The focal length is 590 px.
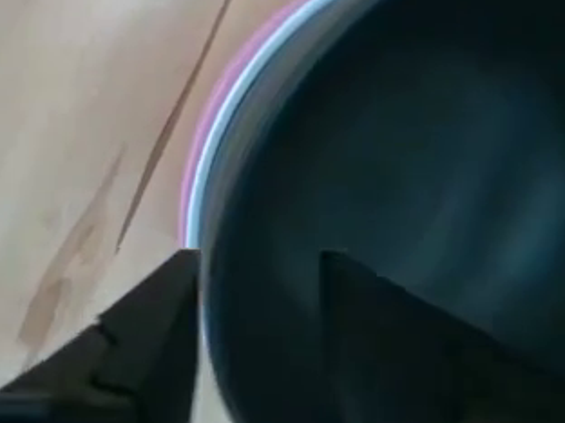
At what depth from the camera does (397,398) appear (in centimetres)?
7.5

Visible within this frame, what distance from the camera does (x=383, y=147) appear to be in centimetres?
17.6

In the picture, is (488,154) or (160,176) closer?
(488,154)

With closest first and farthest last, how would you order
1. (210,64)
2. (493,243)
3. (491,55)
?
(491,55) → (493,243) → (210,64)

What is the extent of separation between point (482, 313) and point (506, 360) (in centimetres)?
13.1

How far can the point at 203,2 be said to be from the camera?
0.21 meters

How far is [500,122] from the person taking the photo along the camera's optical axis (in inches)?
7.12

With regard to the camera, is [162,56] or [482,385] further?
[162,56]

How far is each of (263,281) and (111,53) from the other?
0.10 meters

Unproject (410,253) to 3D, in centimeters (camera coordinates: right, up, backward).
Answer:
(3.9, -1.3, -18.9)

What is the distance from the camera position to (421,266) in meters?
0.19

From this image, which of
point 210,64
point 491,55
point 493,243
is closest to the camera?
point 491,55

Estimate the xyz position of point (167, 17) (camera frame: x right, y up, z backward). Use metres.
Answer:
(-0.042, 0.071, -0.205)

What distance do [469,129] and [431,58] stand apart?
1.08 inches

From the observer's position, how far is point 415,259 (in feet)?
0.62

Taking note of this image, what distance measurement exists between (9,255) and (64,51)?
81mm

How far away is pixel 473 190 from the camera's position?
0.617 ft

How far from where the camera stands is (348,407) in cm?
9.3

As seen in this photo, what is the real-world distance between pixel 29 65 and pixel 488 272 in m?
0.17

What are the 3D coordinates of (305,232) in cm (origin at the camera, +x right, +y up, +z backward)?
(0.6, -0.6, -17.5)

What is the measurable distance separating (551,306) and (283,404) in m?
0.10

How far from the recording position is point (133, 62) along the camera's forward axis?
20.6cm
